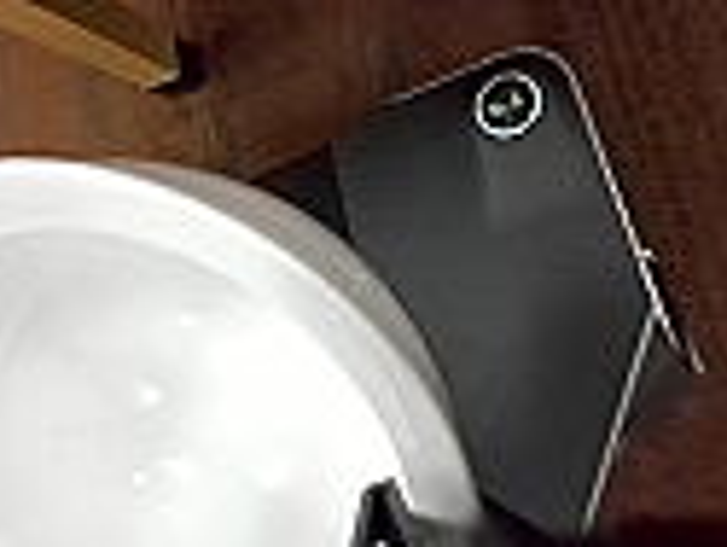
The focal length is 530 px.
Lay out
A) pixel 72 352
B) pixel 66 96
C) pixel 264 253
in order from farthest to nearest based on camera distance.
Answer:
pixel 66 96 > pixel 72 352 > pixel 264 253

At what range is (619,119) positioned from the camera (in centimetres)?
66.2

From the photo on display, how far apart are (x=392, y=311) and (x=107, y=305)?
8.4 cm

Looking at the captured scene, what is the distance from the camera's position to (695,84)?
2.072 feet

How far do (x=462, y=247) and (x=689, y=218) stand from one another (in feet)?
1.158

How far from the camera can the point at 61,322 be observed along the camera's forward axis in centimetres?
15.1

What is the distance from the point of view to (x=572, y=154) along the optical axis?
425 mm

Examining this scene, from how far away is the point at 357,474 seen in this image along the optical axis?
151 mm

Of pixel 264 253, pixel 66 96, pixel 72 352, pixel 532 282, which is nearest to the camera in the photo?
pixel 264 253

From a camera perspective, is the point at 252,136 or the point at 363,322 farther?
the point at 252,136

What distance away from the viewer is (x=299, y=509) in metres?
0.161

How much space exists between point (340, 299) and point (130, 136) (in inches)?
40.78

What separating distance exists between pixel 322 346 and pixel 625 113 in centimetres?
66.9

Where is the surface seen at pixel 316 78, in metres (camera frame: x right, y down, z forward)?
(-0.075, -0.312, 0.837)

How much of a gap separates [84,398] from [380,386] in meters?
0.103

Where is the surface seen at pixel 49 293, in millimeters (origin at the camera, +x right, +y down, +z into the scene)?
(-89, 6, 145)

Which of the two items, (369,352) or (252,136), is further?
(252,136)

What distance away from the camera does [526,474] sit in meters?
0.413

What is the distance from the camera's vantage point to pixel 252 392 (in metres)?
0.158

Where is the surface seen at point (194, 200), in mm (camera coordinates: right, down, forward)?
(-36, -16, 112)

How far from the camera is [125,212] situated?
0.114 meters

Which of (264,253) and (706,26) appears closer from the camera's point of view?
(264,253)

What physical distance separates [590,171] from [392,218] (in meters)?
0.167
